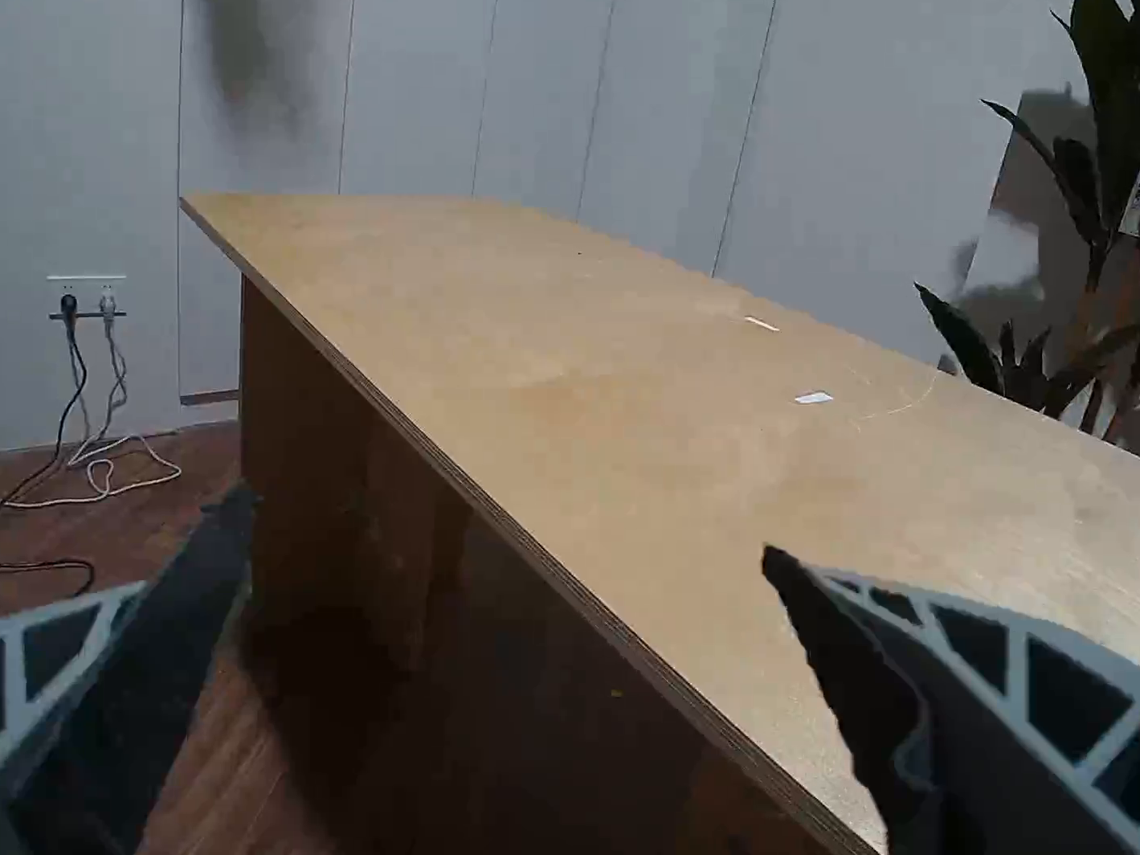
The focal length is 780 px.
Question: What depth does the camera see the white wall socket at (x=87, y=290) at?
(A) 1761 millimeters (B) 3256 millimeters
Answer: (A) 1761 millimeters

